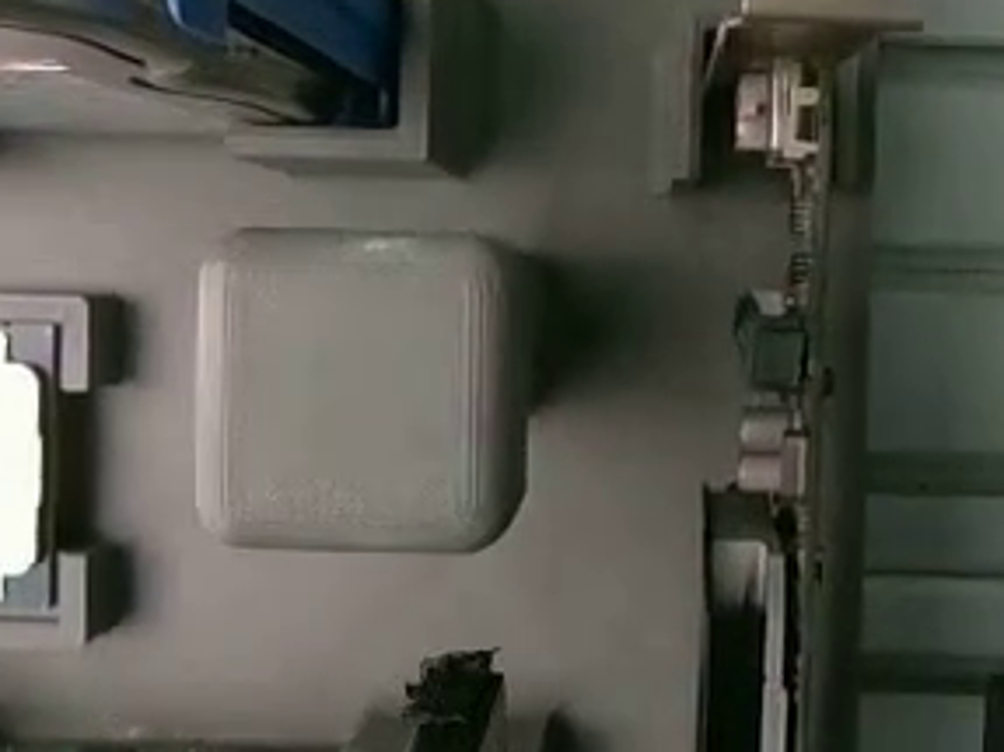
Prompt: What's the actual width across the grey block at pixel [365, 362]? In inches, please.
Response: 1.2 inches

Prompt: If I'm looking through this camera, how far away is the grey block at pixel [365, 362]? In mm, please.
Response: 122 millimetres

